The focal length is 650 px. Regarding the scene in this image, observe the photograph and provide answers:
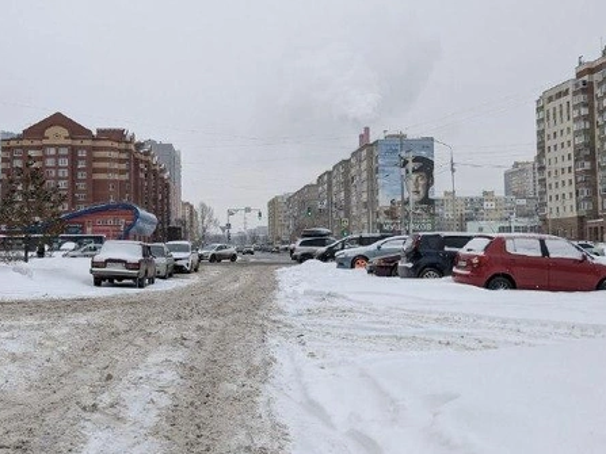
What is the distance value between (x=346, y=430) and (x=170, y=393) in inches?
82.5

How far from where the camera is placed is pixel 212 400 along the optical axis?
20.5 ft

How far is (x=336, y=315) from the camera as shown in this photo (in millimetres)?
12586

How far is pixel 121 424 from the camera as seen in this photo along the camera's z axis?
536 cm

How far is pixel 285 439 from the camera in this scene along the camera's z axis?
16.5 ft

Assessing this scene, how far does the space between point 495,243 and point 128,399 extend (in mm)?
11129

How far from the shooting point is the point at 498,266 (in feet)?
49.8

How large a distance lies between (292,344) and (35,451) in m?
5.06

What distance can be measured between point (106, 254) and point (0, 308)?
8.13 m

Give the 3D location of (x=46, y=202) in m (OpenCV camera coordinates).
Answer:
(-13.91, -1.31, 34.74)

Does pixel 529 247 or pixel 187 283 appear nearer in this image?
pixel 529 247

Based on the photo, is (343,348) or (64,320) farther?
(64,320)

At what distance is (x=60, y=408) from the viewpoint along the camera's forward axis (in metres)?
5.81

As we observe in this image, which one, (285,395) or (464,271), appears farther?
(464,271)

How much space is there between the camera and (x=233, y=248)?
5317 centimetres

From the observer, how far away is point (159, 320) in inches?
478

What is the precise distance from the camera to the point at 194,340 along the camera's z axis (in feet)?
32.1

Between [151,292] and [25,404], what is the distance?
1415cm

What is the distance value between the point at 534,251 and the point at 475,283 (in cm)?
155

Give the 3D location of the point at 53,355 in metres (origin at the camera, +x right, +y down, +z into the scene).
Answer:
(-3.24, 1.67, 8.33)

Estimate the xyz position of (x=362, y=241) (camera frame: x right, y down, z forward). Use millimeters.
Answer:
(3111, 786, 34520)

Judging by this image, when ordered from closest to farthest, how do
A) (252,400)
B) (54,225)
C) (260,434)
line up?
(260,434) < (252,400) < (54,225)

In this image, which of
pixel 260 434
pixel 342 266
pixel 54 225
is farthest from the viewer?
pixel 54 225
